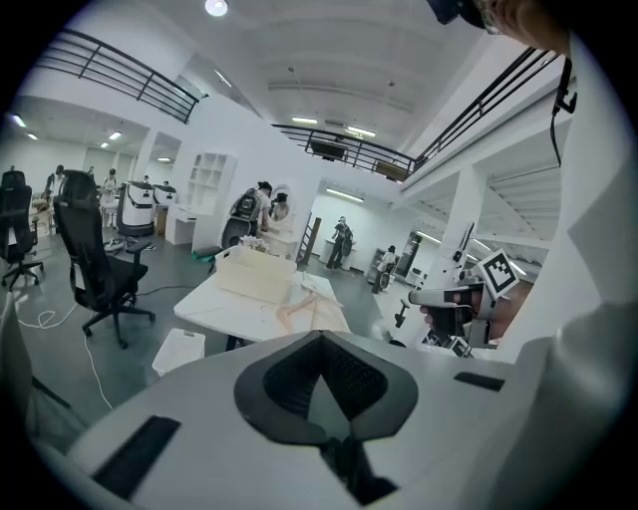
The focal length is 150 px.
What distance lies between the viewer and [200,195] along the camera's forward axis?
8.146 ft

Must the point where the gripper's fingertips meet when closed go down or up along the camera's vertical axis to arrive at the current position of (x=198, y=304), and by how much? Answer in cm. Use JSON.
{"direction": "down", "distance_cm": 12.3}

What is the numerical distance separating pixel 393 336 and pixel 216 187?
3.921 meters

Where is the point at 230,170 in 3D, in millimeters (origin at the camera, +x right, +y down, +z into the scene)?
(-1658, -1652, 2394)

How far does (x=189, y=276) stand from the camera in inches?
69.31

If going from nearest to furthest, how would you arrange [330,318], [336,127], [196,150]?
1. [330,318]
2. [196,150]
3. [336,127]

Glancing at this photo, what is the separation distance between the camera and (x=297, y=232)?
2491 mm

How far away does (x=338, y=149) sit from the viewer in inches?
141.59

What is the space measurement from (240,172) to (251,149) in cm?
48.6

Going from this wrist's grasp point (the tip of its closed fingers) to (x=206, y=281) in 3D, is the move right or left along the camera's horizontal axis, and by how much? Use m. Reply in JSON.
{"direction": "left", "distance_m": 0.531}

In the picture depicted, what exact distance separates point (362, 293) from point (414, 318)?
179.0cm

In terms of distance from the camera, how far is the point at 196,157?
90.62 inches

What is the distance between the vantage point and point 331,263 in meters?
4.307

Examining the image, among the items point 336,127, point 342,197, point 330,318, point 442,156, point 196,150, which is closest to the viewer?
point 330,318

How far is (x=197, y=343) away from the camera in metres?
0.788

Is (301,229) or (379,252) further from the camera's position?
(379,252)

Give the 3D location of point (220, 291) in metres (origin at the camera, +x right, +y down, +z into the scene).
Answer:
(-0.431, 0.150, 0.592)

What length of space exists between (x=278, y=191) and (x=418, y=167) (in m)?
3.543

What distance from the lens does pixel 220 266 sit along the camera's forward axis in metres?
0.572

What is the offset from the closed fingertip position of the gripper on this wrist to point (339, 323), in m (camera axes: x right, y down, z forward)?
(0.093, 0.259, 0.567)

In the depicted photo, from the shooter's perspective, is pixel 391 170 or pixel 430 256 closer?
pixel 391 170

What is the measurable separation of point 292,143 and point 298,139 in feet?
6.129

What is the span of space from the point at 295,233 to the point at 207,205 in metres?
1.865

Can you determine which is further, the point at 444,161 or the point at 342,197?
the point at 342,197

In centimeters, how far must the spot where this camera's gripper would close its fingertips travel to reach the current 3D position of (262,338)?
44.8

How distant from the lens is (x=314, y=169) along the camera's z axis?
2308 mm

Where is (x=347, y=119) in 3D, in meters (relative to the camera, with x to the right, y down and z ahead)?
(1.161, -5.529, 4.684)
